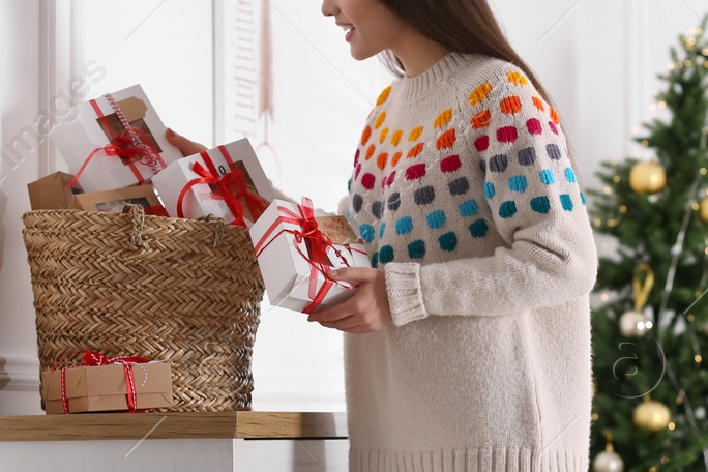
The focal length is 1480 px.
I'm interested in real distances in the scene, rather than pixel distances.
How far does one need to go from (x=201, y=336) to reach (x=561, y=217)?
24.9 inches

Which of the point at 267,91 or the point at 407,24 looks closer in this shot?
the point at 407,24

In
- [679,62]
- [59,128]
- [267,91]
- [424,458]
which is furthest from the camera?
[679,62]

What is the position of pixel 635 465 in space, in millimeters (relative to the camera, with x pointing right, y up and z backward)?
(810, -659, -4282)

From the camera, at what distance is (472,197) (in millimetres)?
2123

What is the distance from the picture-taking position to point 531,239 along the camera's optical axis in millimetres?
2017

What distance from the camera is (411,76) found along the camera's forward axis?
7.43 feet

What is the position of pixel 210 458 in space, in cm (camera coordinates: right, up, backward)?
(-20, -31, -214)

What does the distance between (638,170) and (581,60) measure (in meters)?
0.91

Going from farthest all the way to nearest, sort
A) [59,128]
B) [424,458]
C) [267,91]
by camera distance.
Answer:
[267,91] → [59,128] → [424,458]

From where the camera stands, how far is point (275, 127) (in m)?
3.58

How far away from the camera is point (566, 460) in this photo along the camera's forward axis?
2076 millimetres

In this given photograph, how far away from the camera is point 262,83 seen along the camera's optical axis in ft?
11.5

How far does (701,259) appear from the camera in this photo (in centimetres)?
433

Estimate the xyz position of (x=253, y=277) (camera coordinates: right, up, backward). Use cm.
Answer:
(-16, -7, -241)

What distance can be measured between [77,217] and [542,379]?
2.47ft

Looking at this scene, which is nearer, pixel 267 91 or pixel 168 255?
pixel 168 255

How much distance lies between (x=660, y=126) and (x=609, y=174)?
51 centimetres

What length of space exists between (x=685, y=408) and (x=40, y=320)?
241 cm

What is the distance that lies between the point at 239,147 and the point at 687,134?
230cm

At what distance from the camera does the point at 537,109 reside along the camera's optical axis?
209 centimetres

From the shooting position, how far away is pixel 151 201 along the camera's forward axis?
2.44 m

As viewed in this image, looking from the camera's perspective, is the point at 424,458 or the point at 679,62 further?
the point at 679,62
